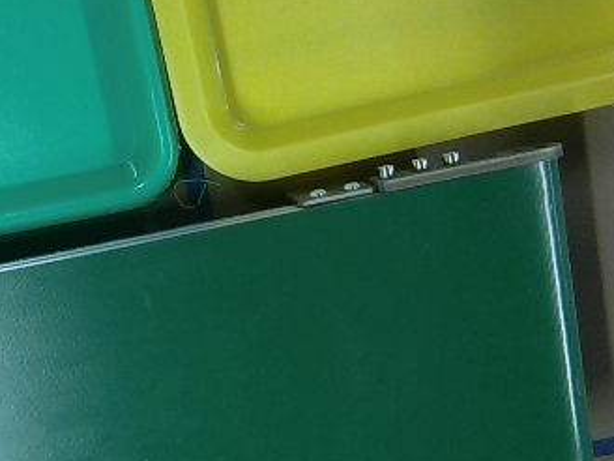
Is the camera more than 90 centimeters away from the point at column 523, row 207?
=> No
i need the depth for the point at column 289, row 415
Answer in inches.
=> 15 inches
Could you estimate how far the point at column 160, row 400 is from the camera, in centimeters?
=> 38 centimeters
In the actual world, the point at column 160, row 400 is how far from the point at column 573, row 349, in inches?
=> 7 inches
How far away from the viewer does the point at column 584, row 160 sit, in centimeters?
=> 46 centimeters
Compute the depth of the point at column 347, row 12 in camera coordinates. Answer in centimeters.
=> 43 centimeters
